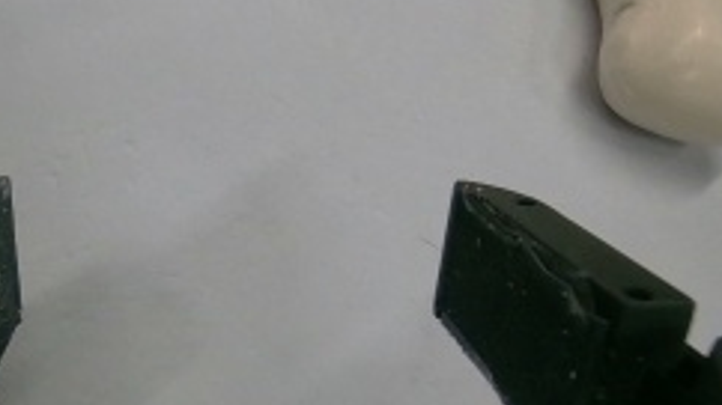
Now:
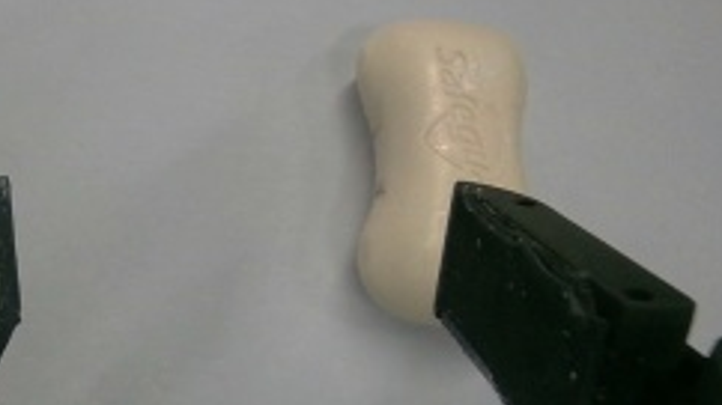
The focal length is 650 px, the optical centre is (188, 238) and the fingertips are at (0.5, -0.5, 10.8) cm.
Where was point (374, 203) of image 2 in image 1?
[617, 19]
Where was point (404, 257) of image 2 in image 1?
[665, 49]
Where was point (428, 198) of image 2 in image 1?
[687, 4]
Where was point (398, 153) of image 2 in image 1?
out of view
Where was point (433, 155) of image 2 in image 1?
out of view
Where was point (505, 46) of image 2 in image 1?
out of view
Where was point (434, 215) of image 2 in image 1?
[695, 18]
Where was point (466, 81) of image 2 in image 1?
out of view
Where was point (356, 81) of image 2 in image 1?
out of view
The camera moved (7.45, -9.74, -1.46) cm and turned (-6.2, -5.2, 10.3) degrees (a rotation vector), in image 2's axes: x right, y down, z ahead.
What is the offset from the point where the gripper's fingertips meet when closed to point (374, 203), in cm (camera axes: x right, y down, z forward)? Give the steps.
Same point in image 1: (617, 19)
Lens distortion: small
Corrected for the turn = (617, 19) rotated by (6.2, 5.2, -10.3) degrees = (673, -170)
Disparity in y = -170 − 203 = -373 px
Pixels from centre = -170 − 238 = -408 px
Depth = (focal length × move down − pixels from centre × move ahead) ÷ disparity = (650 × (-9.74) − (-408) × (-1.46)) ÷ (-373) = (-6331 − 595.68) ÷ (-373) = -6926.68 ÷ (-373) = 18.6 cm
Right of the camera = (x − centre x) × depth ÷ focal length = (374 − 188) × 18.6 ÷ 650 = 5.3 cm
Down from the camera = (y − centre y) × depth ÷ focal length = (203 − 238) × 18.6 ÷ 650 = -1.0 cm
Offset = (right, down, depth) − fingertips = (5.3, -1.0, 18.6) − (0.5, -0.5, 10.8) = (4.8, -0.5, 7.8) cm
Between the fingers? no
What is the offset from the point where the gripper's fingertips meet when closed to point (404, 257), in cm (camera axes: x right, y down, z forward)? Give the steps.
Same point in image 1: (665, 49)
Lens distortion: small
Corrected for the turn = (665, 49) rotated by (6.2, 5.2, -10.3) degrees = (734, -148)
Disparity in y = -148 − 257 = -405 px
Pixels from centre = -148 − 238 = -386 px
Depth = (focal length × move down − pixels from centre × move ahead) ÷ disparity = (650 × (-9.74) − (-386) × (-1.46)) ÷ (-405) = (-6331 − 563.56) ÷ (-405) = -6894.56 ÷ (-405) = 17.0 cm
Right of the camera = (x − centre x) × depth ÷ focal length = (404 − 188) × 17.0 ÷ 650 = 5.6 cm
Down from the camera = (y − centre y) × depth ÷ focal length = (257 − 238) × 17.0 ÷ 650 = 0.5 cm
Offset = (right, down, depth) − fingertips = (5.6, 0.5, 17.0) − (0.5, -0.5, 10.8) = (5.1, 1.0, 6.2) cm
Between the fingers? no
